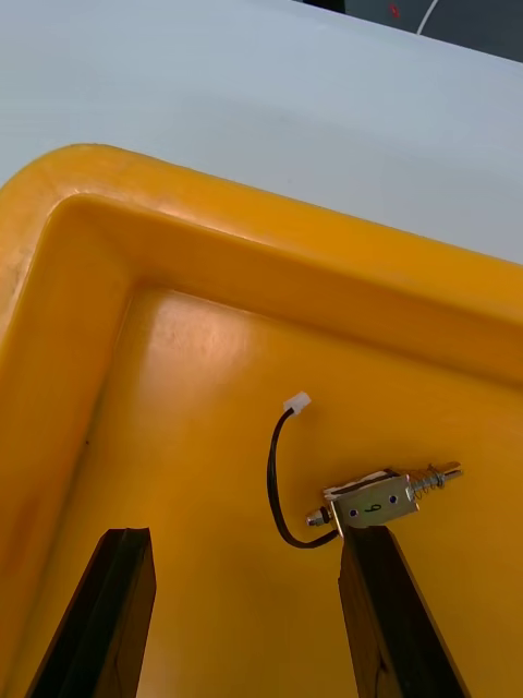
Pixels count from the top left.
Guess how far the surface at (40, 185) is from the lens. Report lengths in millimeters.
106 mm
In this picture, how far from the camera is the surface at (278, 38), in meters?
0.191 m
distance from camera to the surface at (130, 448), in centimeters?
16.5 cm
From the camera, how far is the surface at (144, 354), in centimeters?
16.9 cm
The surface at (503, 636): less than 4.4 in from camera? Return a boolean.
false
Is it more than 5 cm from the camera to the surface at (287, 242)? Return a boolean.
true
